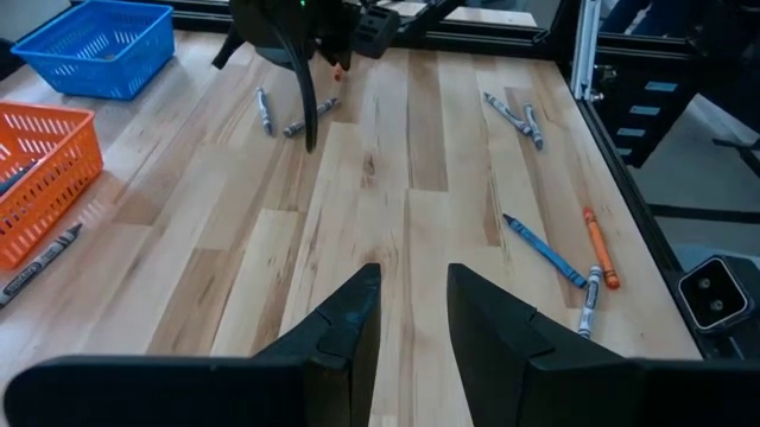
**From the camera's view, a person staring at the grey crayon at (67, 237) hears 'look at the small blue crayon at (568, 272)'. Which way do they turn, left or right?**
right

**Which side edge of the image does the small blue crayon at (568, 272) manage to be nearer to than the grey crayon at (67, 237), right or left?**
right

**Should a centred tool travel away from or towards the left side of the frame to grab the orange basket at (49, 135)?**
towards

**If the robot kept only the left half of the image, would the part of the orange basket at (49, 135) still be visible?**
yes

